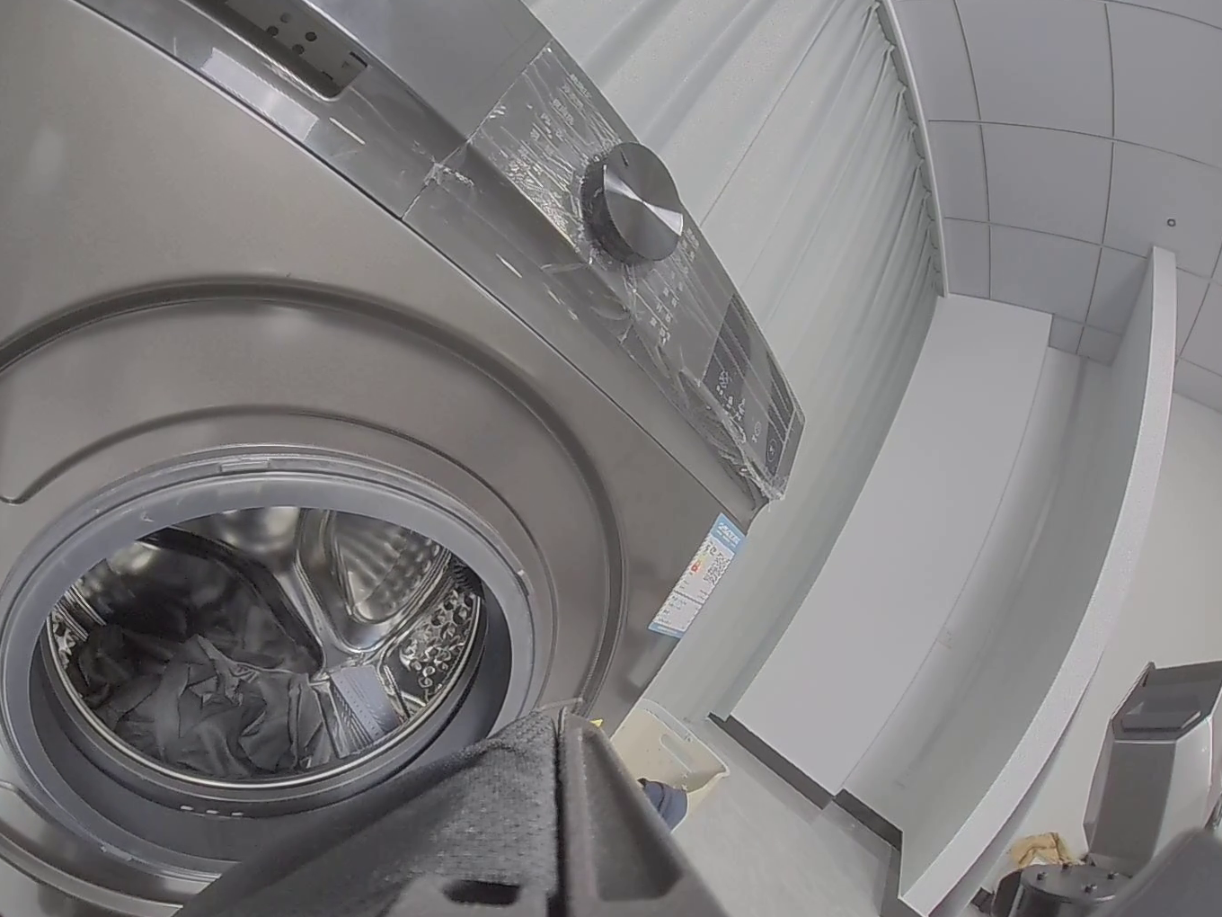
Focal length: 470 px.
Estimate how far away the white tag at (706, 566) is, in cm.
40.1
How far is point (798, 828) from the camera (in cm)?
146.9
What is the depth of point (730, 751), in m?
2.03
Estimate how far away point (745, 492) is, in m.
0.37
